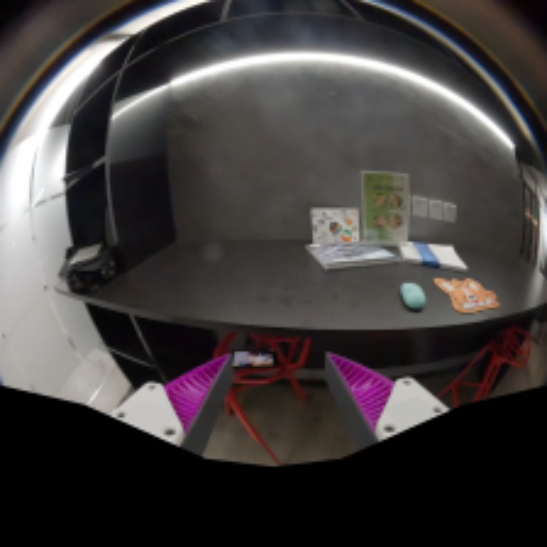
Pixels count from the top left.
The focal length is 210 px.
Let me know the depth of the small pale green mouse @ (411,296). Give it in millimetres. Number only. 422
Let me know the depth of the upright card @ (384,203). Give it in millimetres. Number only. 750
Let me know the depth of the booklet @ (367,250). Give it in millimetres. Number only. 763
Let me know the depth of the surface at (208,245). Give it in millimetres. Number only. 954
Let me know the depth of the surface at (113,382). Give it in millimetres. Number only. 1159
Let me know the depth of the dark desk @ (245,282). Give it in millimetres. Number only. 592
